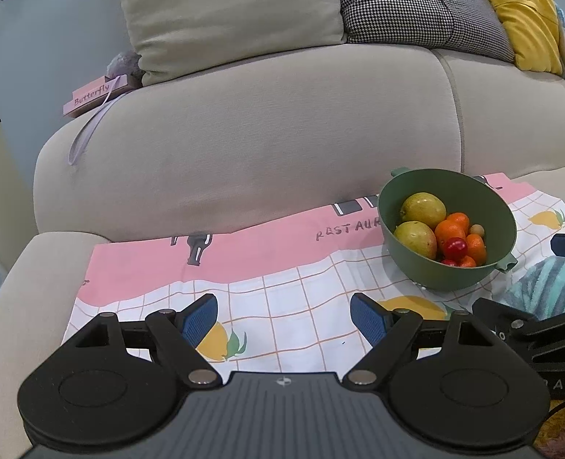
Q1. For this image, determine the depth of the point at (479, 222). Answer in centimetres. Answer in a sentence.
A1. The camera is separated from the point at (479, 222) by 32.6 cm.

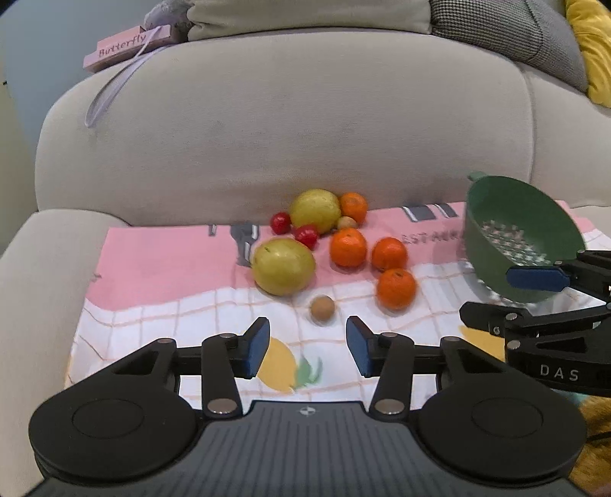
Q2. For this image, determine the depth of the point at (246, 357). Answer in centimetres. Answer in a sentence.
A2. The camera is separated from the point at (246, 357) by 9.3 cm.

